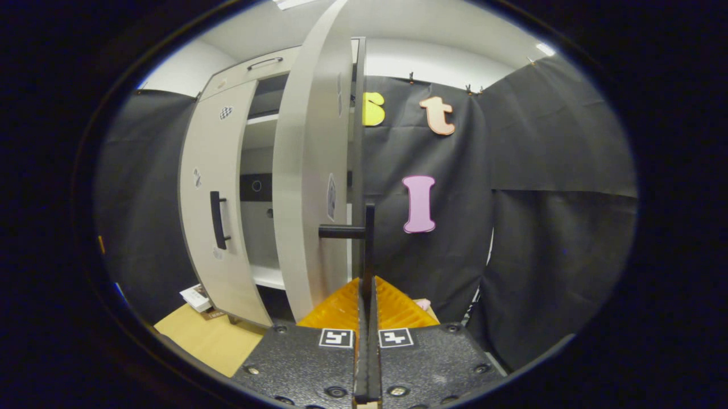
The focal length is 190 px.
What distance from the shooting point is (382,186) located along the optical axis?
0.924ft

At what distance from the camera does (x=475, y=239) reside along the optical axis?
27.6 cm

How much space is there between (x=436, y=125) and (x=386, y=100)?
10.5cm

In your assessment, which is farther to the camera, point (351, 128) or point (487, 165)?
point (487, 165)

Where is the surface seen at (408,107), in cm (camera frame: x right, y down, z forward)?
(7.8, -21.1, 27.7)

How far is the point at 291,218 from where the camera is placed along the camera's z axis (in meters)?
0.09

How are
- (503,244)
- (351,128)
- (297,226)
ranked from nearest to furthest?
(297,226), (351,128), (503,244)

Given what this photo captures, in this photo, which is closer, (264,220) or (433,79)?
(264,220)

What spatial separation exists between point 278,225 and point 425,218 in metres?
0.24

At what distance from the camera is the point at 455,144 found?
27.4cm

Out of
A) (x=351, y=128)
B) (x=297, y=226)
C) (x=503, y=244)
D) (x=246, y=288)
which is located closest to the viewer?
(x=297, y=226)

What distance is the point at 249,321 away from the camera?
0.408 feet

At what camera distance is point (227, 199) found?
0.11 metres

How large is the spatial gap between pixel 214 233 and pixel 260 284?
0.07 m

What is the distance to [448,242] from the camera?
284 mm

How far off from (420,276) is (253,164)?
1.079 feet

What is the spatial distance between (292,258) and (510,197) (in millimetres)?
314

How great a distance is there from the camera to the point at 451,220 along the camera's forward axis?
28.2cm

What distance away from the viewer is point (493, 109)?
9.01 inches

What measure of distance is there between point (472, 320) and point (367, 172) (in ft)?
1.42

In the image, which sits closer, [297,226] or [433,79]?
[297,226]

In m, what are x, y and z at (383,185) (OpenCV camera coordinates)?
(0.028, -0.042, 0.282)

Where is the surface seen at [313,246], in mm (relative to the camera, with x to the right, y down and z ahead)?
(-30, 25, 101)
